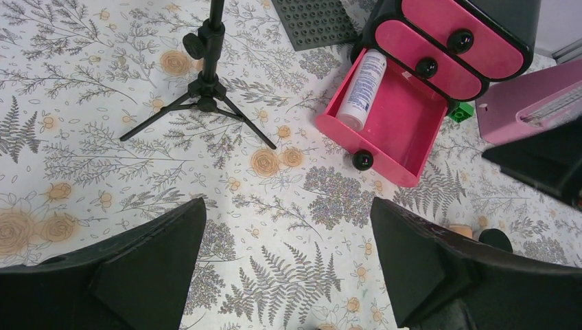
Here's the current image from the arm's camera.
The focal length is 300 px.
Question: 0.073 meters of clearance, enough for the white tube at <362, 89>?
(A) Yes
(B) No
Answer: A

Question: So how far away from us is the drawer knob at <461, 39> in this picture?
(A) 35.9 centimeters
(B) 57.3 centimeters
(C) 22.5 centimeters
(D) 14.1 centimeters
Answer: A

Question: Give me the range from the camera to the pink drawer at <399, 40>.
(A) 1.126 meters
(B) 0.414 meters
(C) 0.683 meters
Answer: B

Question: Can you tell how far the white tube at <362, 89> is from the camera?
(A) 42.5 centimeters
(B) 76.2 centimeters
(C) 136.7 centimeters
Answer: A

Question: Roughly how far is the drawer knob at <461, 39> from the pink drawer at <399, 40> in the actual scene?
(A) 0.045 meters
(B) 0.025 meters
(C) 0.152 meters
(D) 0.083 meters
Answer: D

